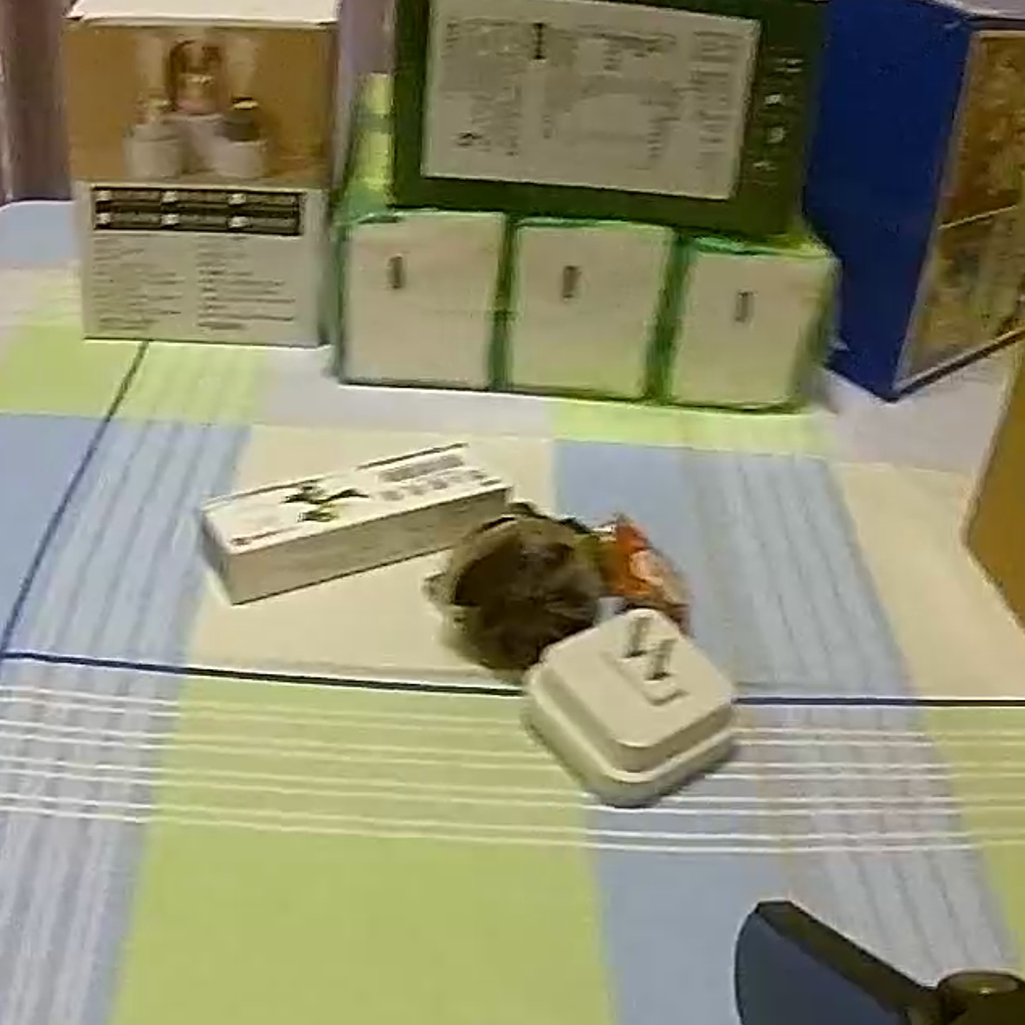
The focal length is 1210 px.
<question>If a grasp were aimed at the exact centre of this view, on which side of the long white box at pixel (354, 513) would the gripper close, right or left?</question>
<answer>right</answer>
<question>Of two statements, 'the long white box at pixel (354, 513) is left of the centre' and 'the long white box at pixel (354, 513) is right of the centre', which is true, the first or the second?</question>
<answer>the first</answer>
